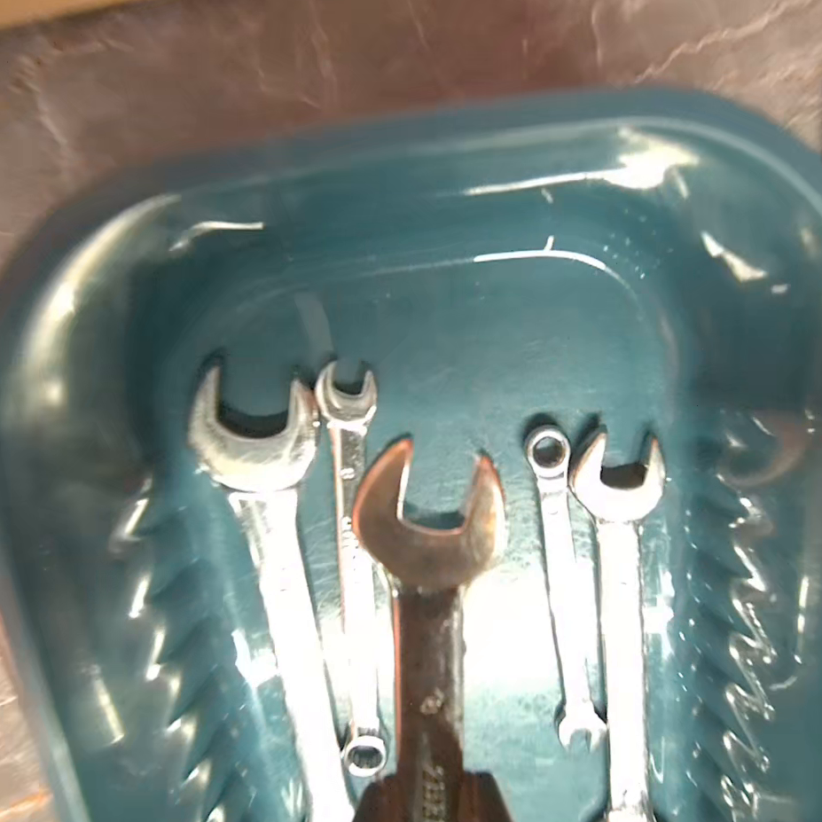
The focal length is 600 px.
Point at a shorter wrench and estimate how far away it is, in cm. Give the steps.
Pixel: (545, 446)
Edge pixels: (546, 425), (581, 733)
Size in the image = √((581 - 546)² + (733 - 425)²) = 310 px
Physical size ≈ 9.4 cm
Depth = focal length · physical size / size in the image = 600 · 9.4 / 310 = 18.2 cm
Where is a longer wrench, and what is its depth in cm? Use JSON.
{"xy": [262, 468], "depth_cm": 16.3}
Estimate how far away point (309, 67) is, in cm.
14.7
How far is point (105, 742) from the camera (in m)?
0.12
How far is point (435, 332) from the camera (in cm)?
16.0
